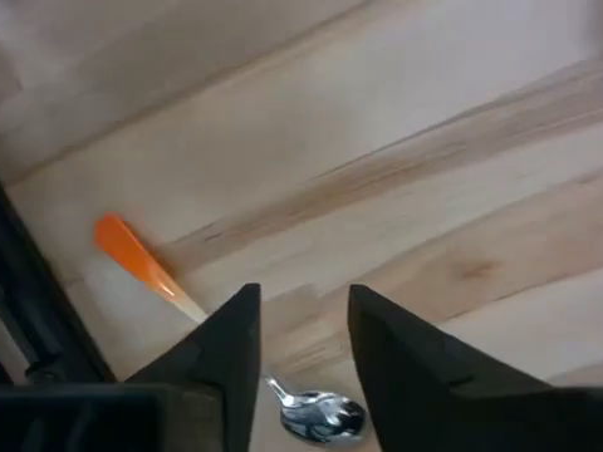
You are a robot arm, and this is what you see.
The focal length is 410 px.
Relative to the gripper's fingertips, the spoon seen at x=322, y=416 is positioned 1.6 centimeters to the right, 10.2 centimeters down and 6.2 centimeters forward.
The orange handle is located 10.9 centimeters from the end effector's fingertips.
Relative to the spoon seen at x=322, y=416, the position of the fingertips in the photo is higher.
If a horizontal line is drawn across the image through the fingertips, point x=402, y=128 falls above it.
